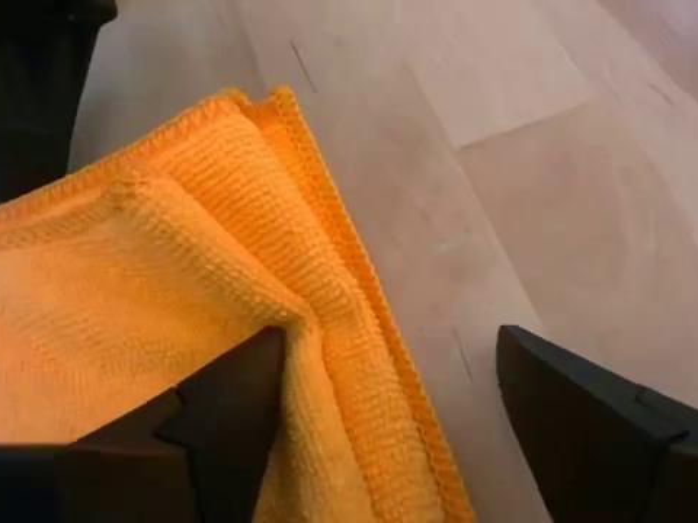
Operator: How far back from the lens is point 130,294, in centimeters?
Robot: 11.7
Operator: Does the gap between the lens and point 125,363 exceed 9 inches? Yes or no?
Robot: no
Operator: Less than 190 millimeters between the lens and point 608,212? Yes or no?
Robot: yes
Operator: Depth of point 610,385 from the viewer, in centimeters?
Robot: 7.6
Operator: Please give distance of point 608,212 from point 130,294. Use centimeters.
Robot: 11.7
